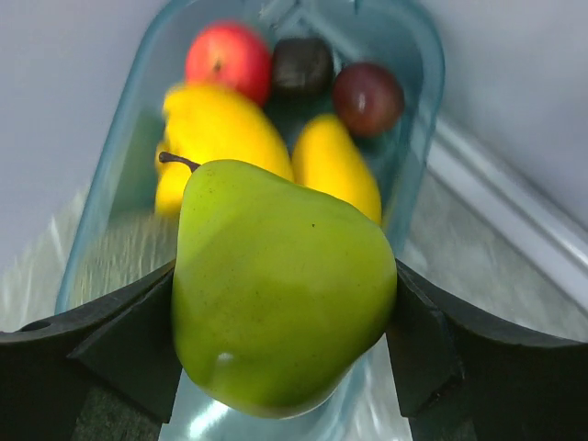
To check whether a tray fits between them, you run a ruler from the red apple toward the dark red plum. Which way in the picture does it point, right or left?
A: right B: left
-> A
Suppose the red apple got nudged directly toward the dark red plum. Would it move to the left or right in the image?
A: left B: right
-> B
Which direction should the green pear be pushed, away from the camera or toward the camera, so it ends up the same distance from the lens as the dark red plum?
A: away from the camera B: toward the camera
-> A
